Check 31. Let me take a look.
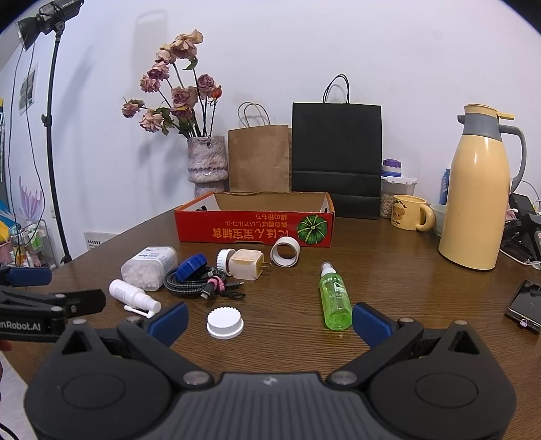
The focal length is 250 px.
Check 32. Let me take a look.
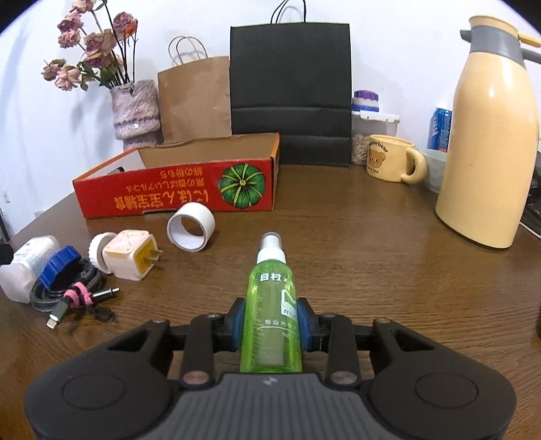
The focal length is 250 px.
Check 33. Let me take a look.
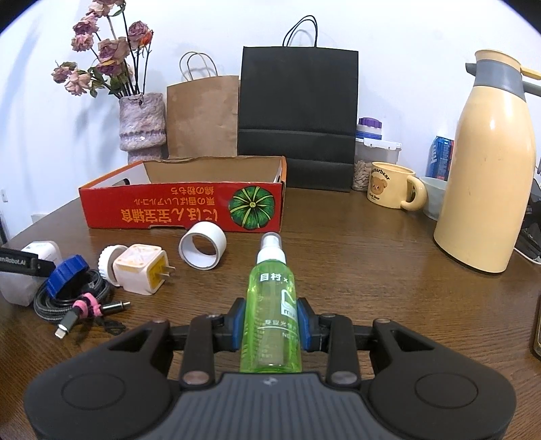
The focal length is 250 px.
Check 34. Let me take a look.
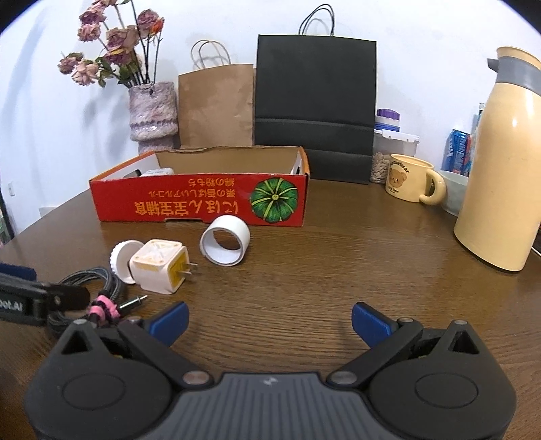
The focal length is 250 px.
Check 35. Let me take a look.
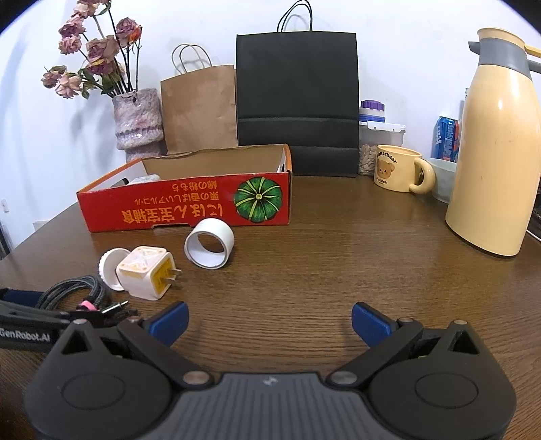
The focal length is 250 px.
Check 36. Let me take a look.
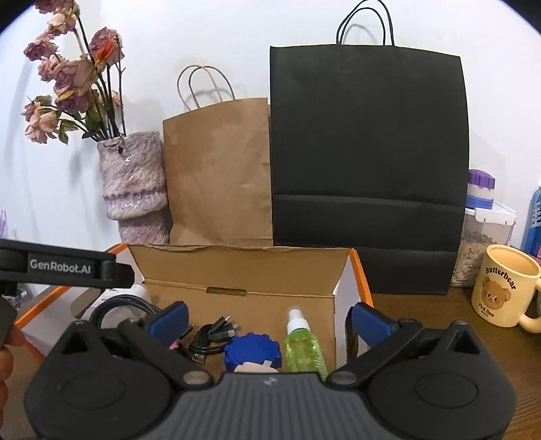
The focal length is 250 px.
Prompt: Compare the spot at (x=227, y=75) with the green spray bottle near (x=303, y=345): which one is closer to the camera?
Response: green spray bottle near (x=303, y=345)

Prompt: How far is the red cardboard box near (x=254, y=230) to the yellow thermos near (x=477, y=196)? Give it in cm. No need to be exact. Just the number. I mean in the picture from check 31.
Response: 44

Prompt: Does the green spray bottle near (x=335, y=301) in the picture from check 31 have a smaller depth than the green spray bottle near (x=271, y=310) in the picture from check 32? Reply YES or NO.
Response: NO

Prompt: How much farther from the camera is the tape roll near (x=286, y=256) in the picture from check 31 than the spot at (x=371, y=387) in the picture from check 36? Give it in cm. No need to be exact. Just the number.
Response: 39

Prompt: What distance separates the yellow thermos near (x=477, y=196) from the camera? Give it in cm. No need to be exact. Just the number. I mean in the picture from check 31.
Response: 33

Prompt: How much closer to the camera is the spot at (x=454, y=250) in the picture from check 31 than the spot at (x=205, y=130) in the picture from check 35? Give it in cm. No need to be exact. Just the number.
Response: 15

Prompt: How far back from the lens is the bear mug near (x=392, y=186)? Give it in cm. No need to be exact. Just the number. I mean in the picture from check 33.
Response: 44

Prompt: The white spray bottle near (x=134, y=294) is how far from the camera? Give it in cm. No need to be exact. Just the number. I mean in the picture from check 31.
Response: 29

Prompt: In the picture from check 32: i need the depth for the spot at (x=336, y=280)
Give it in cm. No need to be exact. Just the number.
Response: 21

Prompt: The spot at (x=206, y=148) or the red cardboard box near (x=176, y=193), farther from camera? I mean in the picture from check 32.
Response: spot at (x=206, y=148)

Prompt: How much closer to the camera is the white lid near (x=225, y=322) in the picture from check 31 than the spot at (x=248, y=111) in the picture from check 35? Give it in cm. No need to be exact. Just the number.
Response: 22

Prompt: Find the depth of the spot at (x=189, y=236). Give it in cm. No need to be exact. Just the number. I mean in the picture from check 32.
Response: 26

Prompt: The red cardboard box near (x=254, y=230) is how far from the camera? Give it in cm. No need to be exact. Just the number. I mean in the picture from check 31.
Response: 49

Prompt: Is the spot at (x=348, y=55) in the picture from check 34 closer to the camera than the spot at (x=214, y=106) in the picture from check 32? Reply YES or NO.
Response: YES

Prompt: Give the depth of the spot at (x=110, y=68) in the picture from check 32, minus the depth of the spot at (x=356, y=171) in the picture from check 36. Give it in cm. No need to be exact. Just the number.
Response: 13

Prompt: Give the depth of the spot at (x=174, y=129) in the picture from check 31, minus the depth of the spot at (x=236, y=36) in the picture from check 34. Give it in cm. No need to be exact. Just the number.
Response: 36

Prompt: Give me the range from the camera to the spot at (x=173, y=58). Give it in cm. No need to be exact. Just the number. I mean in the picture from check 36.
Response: 37

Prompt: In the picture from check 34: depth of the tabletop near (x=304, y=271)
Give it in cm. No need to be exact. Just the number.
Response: 25

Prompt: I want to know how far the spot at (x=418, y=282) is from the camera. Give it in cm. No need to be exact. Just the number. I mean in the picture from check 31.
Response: 35

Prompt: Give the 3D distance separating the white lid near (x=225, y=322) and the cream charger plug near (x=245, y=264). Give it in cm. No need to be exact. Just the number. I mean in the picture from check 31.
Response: 12

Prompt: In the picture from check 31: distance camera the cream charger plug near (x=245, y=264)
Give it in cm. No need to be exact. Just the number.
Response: 37

